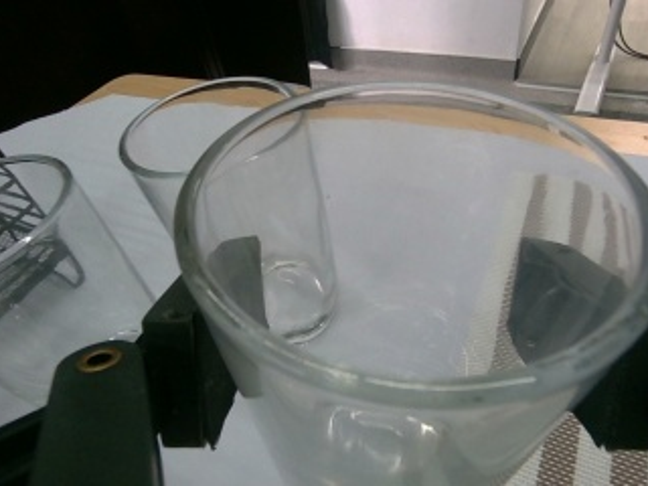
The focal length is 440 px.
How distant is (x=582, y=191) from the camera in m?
0.083

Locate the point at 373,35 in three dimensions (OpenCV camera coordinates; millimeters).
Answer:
(196, -814, 1709)

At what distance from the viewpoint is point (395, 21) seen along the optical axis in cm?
162.9

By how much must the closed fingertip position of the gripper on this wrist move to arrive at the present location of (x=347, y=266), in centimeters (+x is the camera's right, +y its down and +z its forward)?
(-0.7, 0.2, 4.3)

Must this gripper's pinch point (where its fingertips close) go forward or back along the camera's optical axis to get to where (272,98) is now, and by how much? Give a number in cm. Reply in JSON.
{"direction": "forward", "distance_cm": 5.3}

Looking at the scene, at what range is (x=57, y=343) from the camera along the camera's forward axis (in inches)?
5.63

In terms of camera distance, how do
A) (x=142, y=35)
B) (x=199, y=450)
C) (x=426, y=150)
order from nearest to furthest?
1. (x=426, y=150)
2. (x=199, y=450)
3. (x=142, y=35)

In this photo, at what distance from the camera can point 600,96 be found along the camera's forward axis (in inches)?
52.29

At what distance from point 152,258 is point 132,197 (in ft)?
0.228

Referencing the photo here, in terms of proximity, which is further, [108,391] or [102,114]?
[102,114]

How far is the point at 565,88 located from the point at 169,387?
1.685 meters

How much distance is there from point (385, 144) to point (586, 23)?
2118 millimetres

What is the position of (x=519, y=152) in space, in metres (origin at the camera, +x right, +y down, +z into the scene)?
(0.043, -0.020, 0.095)

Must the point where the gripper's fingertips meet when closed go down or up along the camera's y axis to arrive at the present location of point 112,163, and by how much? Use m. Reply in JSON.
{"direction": "up", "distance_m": 0.069}

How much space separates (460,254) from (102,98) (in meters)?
0.432

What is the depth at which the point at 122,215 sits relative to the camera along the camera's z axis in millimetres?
302

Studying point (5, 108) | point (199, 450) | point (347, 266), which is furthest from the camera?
point (5, 108)

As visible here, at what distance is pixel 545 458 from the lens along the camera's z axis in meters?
0.156

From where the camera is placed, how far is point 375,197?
0.129 m

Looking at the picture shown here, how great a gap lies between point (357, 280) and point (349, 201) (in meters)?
0.040

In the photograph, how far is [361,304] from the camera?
16.3cm

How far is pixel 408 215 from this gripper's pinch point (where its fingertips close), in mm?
28

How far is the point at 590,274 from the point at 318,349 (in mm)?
103

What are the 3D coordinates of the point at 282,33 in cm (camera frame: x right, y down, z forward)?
(-11.9, -61.1, 128.5)

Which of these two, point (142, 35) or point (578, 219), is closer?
point (578, 219)

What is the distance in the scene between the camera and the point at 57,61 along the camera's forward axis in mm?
1129
